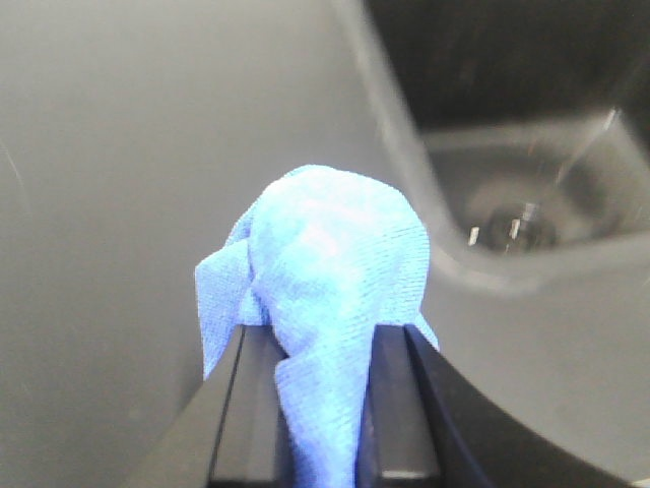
Operator: what is distance of the blue cloth located at <325, 255> to the camera
Robot: About 11.1 cm.
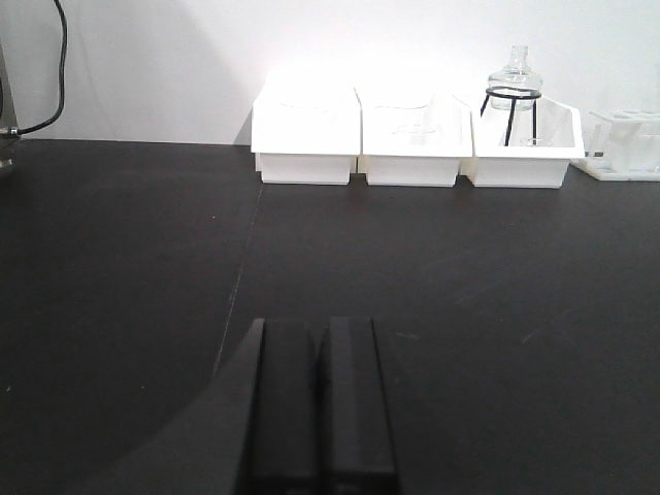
Operator: what is distance of the point at <407, 233> to the camera
Robot: About 58.9 cm.
